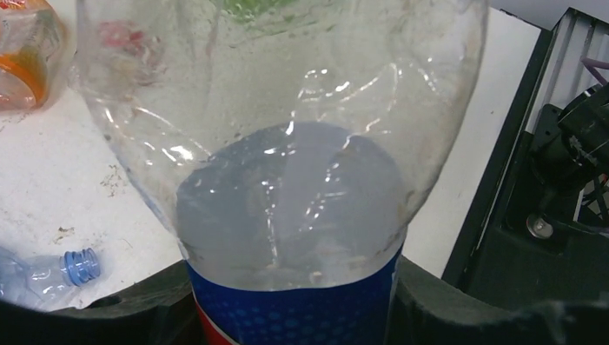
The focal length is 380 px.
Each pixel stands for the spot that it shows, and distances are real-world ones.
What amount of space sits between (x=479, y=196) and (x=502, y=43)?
261 millimetres

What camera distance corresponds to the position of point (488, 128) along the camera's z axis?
0.467m

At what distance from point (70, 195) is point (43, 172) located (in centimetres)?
4.3

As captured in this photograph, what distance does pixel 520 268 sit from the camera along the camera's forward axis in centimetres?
38.2

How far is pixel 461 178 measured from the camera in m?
0.432

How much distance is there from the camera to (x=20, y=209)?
0.385 metres

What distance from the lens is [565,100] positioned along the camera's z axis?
1.625ft

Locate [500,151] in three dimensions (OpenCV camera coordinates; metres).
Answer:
(0.241, -0.025, 0.452)

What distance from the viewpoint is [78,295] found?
350mm

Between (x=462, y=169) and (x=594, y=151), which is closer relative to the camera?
(x=594, y=151)

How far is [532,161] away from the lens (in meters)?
0.433

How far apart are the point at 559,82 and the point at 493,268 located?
301mm

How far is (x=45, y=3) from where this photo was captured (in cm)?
46.5

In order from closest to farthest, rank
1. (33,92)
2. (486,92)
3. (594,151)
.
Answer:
(594,151) < (33,92) < (486,92)

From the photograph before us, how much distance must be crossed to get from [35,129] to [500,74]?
0.583m

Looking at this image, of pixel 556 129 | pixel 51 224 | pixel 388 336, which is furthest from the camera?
pixel 556 129

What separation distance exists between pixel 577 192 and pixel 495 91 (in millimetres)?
164

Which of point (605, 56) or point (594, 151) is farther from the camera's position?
point (605, 56)

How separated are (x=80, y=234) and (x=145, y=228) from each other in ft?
0.206

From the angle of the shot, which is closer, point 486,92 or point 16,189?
point 16,189

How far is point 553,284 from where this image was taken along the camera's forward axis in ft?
1.233

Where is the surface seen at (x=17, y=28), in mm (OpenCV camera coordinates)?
(-311, -156, 424)

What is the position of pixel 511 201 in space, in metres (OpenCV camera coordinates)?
(0.235, 0.033, 0.415)
